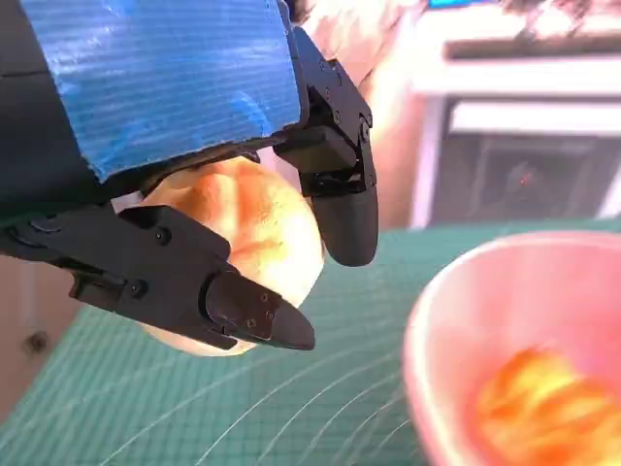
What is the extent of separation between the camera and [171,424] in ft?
0.805

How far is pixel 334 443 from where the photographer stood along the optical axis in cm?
23.2

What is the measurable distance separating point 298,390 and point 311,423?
0.026 meters

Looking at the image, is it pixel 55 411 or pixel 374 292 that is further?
pixel 374 292

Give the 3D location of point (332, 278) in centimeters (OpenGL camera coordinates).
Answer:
(2.2, -4.1, -36.9)

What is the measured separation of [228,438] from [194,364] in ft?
0.221

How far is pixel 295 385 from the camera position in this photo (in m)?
0.267

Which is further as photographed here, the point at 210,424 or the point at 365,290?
the point at 365,290

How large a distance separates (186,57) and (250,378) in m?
0.250

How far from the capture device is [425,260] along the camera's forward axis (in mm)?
387

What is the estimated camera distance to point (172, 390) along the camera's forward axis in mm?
266

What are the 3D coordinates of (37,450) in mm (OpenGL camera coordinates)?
(-168, -133, -233)

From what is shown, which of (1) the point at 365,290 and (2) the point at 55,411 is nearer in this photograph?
(2) the point at 55,411

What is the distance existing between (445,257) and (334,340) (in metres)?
0.161

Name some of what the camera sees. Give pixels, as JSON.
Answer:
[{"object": "pale bread roll", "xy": [254, 226]}]

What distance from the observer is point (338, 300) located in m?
0.342

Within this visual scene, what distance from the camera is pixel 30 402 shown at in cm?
26.1

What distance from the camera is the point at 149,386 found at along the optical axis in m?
0.270
